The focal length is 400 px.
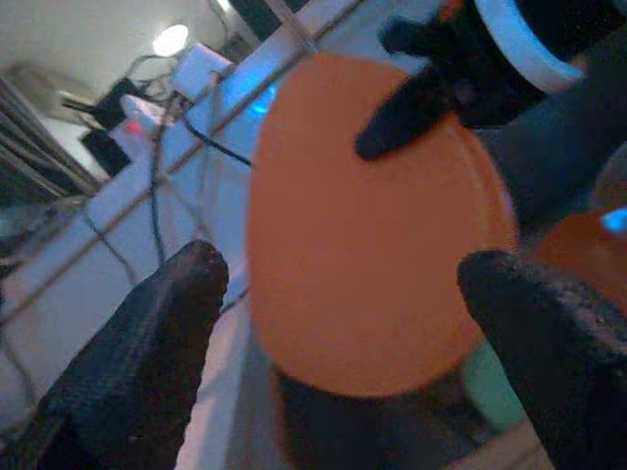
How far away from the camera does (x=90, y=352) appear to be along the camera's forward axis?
63 millimetres

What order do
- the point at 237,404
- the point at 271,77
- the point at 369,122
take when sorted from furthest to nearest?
1. the point at 271,77
2. the point at 237,404
3. the point at 369,122

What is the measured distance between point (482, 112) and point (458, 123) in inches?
0.81

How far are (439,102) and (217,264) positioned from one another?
16.7 cm

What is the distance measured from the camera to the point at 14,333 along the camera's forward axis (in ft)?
1.842

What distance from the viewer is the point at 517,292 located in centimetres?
7.7

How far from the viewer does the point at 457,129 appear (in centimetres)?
21.0

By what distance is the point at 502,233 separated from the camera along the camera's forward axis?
19.7 centimetres

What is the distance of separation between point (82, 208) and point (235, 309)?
25.5 centimetres

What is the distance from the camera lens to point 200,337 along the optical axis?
8.4cm

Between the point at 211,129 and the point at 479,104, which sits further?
the point at 211,129

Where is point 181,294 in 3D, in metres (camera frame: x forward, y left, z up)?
(0.076, 0.026, -0.011)

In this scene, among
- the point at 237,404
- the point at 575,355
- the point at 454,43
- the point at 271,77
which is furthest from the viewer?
the point at 271,77

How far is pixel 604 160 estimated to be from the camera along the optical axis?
1.405ft

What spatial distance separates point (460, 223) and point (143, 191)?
1.482 feet

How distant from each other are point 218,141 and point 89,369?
1.597ft

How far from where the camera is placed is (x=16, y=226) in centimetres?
52.0

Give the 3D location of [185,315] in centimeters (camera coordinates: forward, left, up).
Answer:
(7.6, 2.6, -1.5)

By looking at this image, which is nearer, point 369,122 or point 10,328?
point 369,122

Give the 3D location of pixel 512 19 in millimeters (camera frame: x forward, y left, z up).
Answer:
(149, -75, 84)

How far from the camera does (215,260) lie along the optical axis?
9.4 centimetres

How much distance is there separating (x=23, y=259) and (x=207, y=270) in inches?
22.59

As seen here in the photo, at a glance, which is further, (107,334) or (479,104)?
(479,104)
